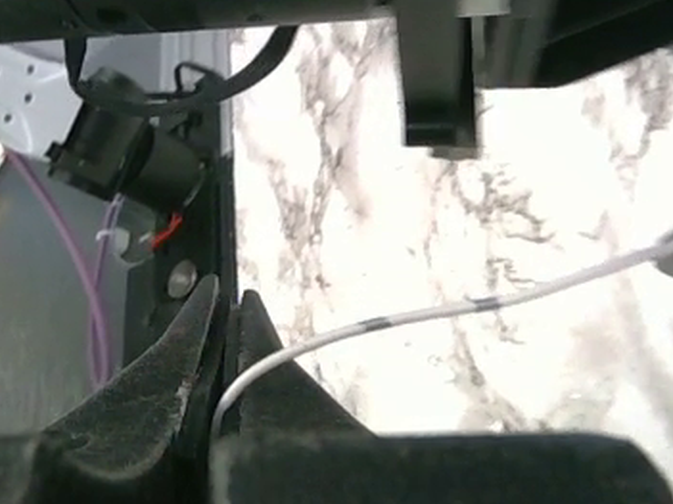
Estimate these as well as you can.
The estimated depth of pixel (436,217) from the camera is 45.7 centimetres.
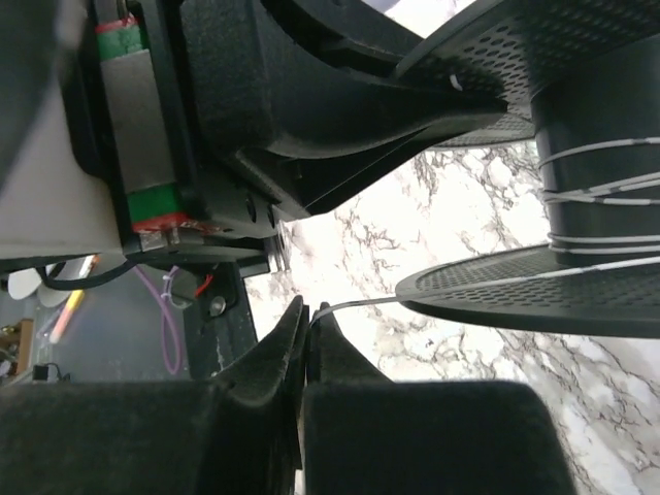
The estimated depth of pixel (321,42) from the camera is 8.5 centimetres.
